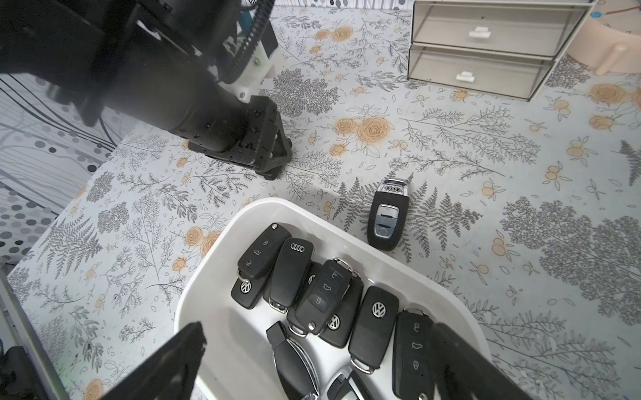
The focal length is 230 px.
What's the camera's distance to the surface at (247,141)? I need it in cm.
23.8 cm.
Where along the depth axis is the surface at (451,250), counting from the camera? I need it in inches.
It's 9.6 in away.
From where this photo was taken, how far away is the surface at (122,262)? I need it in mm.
Roughly 346 mm from the viewpoint.
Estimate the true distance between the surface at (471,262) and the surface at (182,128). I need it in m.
Somewhere around 0.290 m.
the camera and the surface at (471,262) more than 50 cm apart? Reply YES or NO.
NO.
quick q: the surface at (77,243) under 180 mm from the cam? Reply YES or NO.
NO.
